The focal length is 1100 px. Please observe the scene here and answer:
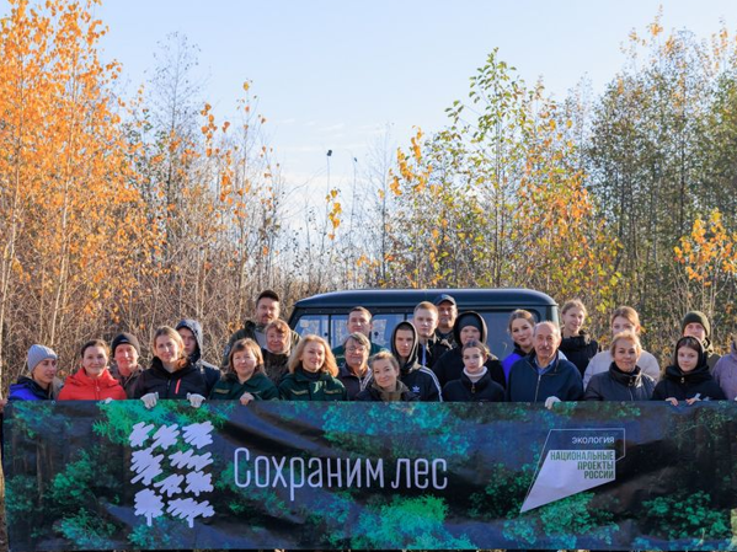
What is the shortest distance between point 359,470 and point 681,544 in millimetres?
2336

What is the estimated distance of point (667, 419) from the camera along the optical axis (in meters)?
7.78

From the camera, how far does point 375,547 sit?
7.82 m

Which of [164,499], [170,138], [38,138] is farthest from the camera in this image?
[170,138]

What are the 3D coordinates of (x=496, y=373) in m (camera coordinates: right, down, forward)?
(1.00, 0.76, 8.55)

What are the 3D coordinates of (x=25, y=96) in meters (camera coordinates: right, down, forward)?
(-5.13, -2.68, 16.79)

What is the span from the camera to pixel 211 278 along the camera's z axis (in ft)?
63.8

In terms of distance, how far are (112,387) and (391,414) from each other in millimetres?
2094

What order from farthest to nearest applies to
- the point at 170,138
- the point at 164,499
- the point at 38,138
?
1. the point at 170,138
2. the point at 38,138
3. the point at 164,499

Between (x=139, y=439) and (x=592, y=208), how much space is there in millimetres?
12824

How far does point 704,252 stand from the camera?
19.2m

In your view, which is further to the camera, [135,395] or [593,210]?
[593,210]

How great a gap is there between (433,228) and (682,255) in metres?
4.55

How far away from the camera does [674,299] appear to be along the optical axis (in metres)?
24.0

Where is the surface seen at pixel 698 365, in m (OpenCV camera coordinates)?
(2.40, 0.65, 7.94)

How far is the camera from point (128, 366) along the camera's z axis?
872 centimetres

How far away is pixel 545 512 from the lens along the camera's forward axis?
25.5 feet

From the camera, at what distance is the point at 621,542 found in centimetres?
775

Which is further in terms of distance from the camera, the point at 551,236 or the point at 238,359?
the point at 551,236

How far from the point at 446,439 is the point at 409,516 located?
24.0 inches

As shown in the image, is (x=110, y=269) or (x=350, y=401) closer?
(x=350, y=401)

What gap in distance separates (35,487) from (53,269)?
387 inches

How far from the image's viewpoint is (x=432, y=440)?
25.8 ft
